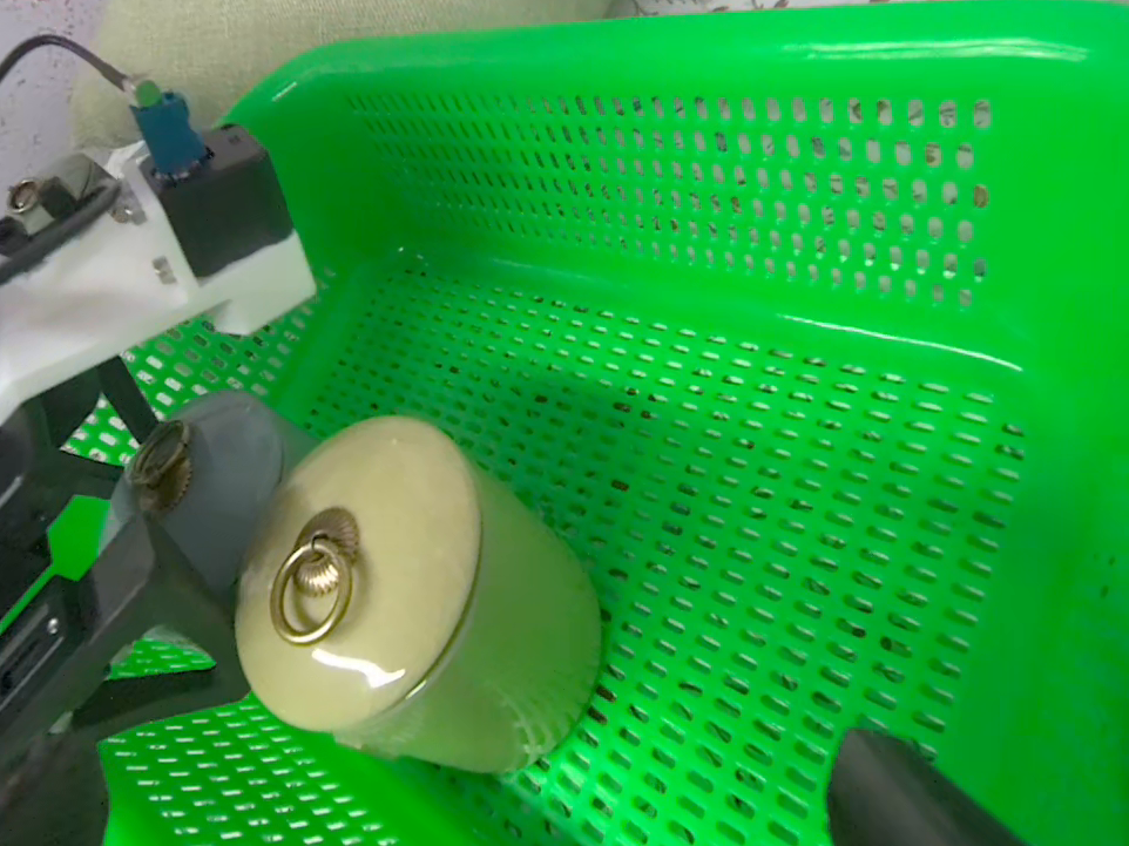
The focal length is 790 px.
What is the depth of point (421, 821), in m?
0.25
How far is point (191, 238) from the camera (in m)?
0.20
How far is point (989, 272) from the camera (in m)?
0.22
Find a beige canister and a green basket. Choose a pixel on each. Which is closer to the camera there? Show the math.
Beige canister: pixel (416, 602), depth ≈ 18.9 cm
Green basket: pixel (908, 318), depth ≈ 24.5 cm
Compare the depths: 18.9 < 24.5
Closer: beige canister
